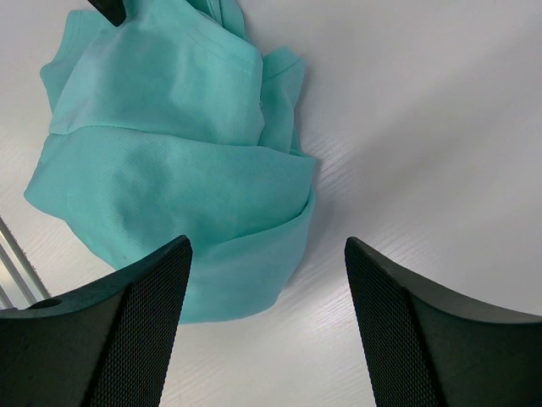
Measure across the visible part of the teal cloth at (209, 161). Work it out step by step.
Physical span ~ 17.5 cm
Endpoints: (39, 161), (314, 161)
Span in pixels = 314 - 39 = 275 px
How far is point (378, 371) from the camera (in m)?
0.103
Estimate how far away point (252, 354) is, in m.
0.282
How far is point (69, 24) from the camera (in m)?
0.284
